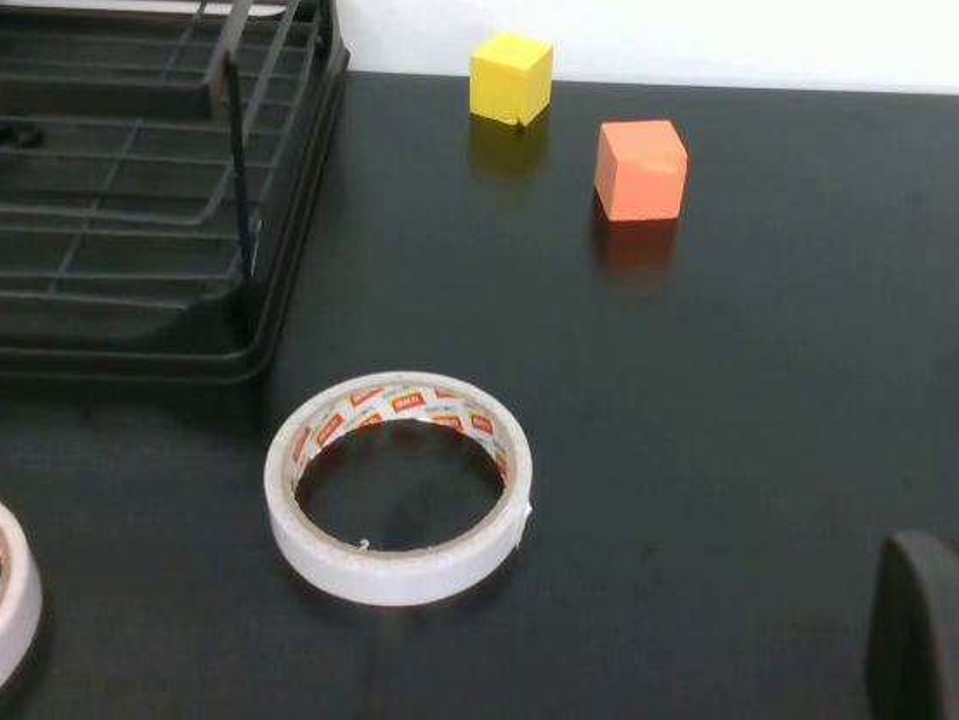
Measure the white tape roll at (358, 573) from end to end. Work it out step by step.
True size ≈ 9.3 cm
Edges: (266, 488), (529, 488)
Size in the image = 529 - 266 = 263 px
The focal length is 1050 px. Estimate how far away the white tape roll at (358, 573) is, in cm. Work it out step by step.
Distance from the camera = focal length * true size / size in the image = 1050 * 9.3 / 263 = 37.1 cm
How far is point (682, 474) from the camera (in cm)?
42.1
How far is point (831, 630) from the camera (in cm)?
37.1
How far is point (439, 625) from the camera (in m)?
0.358
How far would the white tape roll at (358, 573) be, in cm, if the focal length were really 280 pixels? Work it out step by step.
Distance from the camera = focal length * true size / size in the image = 280 * 9.3 / 263 = 9.9 cm
